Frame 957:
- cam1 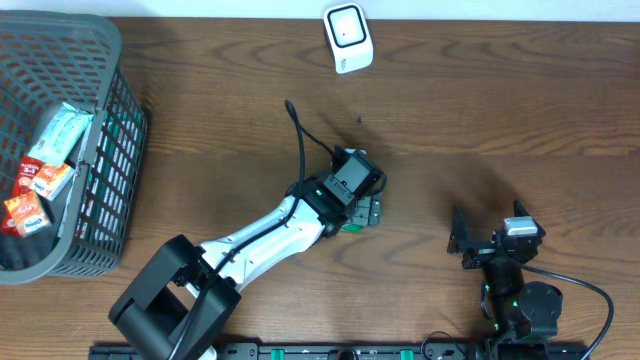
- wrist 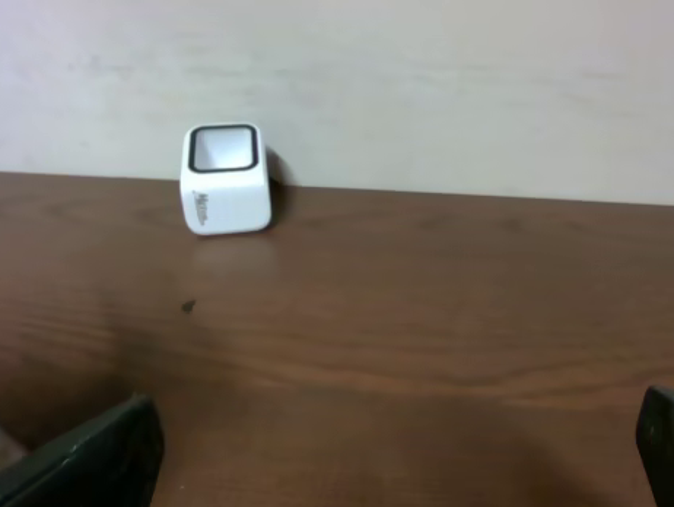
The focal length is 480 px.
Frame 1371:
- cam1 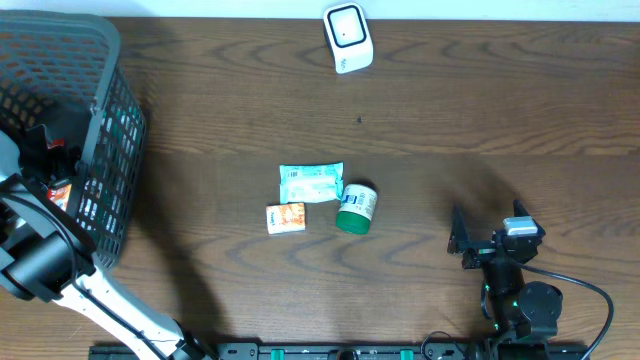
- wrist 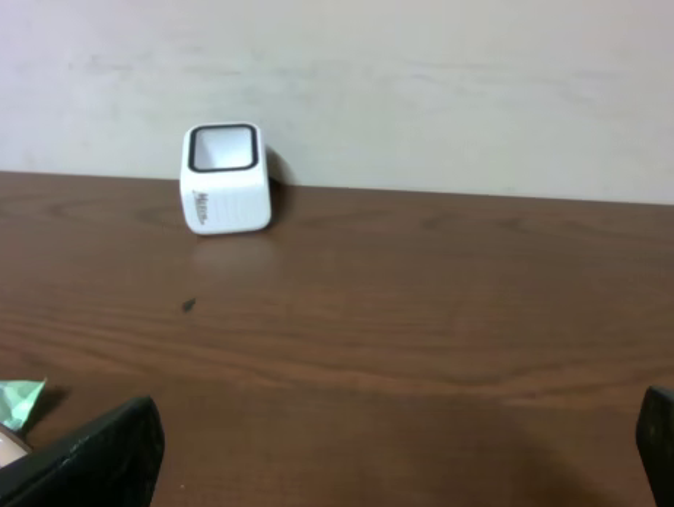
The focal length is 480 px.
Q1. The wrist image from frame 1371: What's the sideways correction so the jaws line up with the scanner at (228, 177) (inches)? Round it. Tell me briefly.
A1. It's 6 inches to the left.

